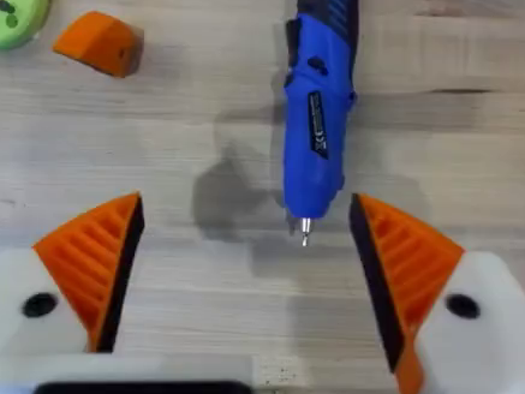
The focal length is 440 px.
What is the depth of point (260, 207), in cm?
37.5
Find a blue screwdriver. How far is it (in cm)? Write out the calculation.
Position in the image: (321, 33)
Endpoints: (287, 110), (348, 112)
Size in the image = √((348 - 287)² + (112 - 110)²) = 61 px
True size ≈ 4.6 cm
Distance from the camera = focal length × true size / size in the image = 440 × 4.6 / 61 = 33.2 cm
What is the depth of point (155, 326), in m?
0.390
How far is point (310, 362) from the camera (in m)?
0.390
